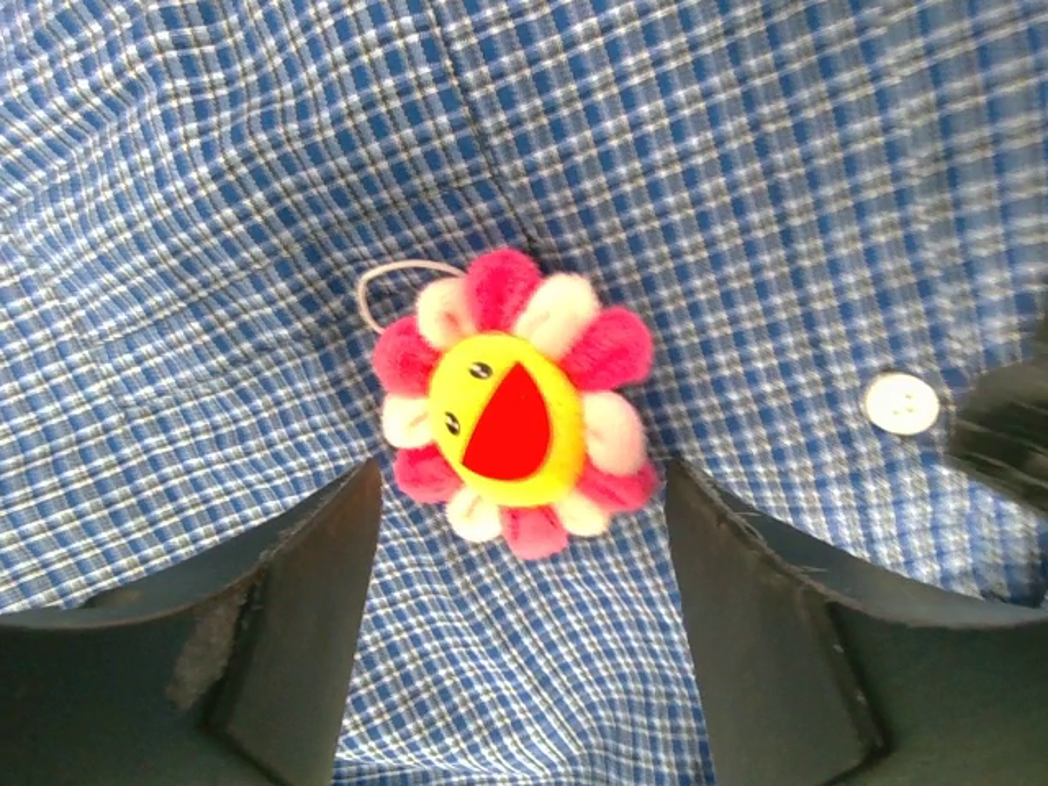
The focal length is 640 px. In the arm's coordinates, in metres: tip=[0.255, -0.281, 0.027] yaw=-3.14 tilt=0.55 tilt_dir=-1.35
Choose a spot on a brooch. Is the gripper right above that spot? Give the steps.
Brooch: at (514, 413)
Spot straight below the gripper: (521, 473)
Gap right in the image ≈ 0.001 m
Gap up in the image ≈ 0.021 m
Image right, in the arm's axes = (cos(yaw), sin(yaw)) = (cos(-3.14), sin(-3.14)) = (-1.000, -0.002)
Image up, in the arm's axes = (-sin(yaw), cos(yaw)) = (0.002, -1.000)
Move = gap right * image right + gap up * image up = 0.001 * (-1.000, -0.002) + 0.021 * (0.002, -1.000) = (-0.001, -0.021) m
New position = tip + move = (0.255, -0.281) + (-0.001, -0.021) = (0.254, -0.302) m
Distance to move = sqrt((-0.001)^2 + (-0.021)^2) = 0.021 m
Lined up (within 0.02 m)? 0.021 >= 0.02, so no
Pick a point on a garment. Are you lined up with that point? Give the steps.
Garment: at (770, 179)
Spot straight below the gripper: (521, 473)
Gap right in the image ≈ 0.048 m
Gap up in the image ≈ 0.065 m
Image right, in the arm's axes = (cos(yaw), sin(yaw)) = (cos(-3.14), sin(-3.14)) = (-1.000, -0.002)
Image up, in the arm's axes = (-sin(yaw), cos(yaw)) = (0.002, -1.000)
Move = gap right * image right + gap up * image up = 0.048 * (-1.000, -0.002) + 0.065 * (0.002, -1.000) = (-0.048, -0.065) m
New position = tip + move = (0.255, -0.281) + (-0.048, -0.065) = (0.207, -0.346) m
Distance to move = sqrt((-0.048)^2 + (-0.065)^2) = 0.081 m
Lined up (within 0.02 m)? 0.081 >= 0.02, so no
